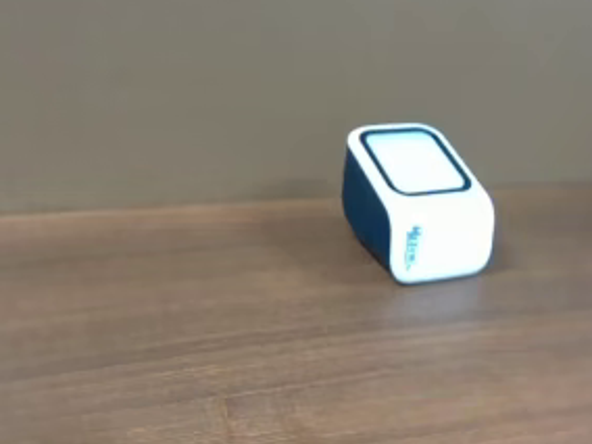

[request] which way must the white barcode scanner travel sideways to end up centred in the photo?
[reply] Left
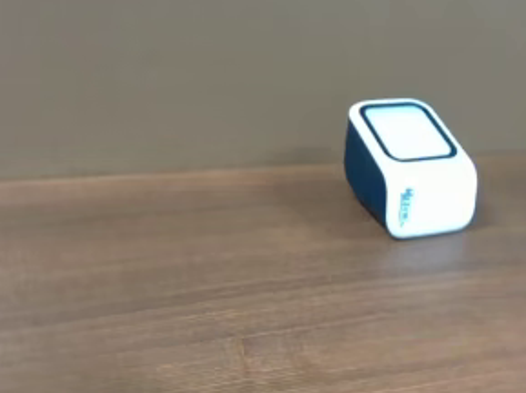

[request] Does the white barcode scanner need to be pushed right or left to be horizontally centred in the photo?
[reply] Left
